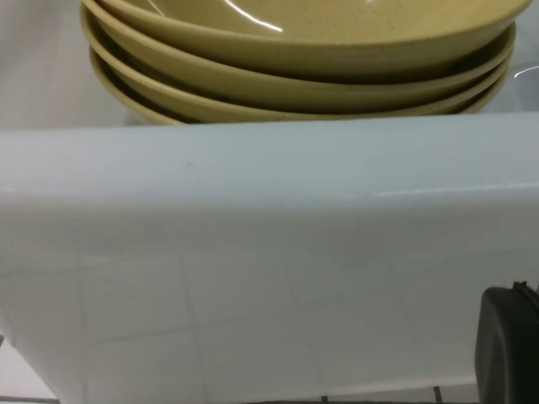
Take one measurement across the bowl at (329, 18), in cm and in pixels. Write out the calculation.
Physical size ~ 15.3 cm
Edge pixels: (120, 19), (513, 19)
Size in the image = 513 - 120 = 393 px
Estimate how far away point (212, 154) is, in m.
0.122
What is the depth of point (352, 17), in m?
0.364
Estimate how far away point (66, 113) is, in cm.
27.7
